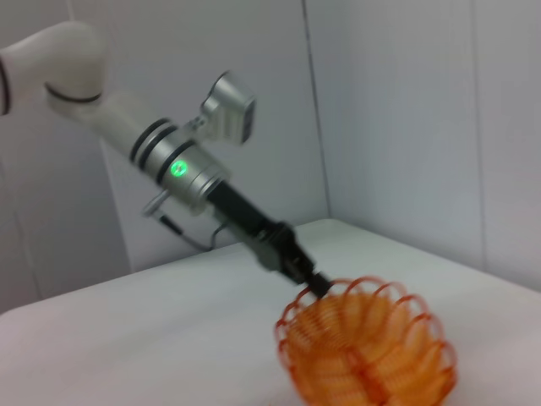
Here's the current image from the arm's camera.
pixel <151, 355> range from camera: 58 centimeters.
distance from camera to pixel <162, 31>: 84 centimeters.
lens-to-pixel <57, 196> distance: 117 centimeters.
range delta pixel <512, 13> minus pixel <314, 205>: -47 centimeters.
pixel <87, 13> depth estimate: 79 centimeters.
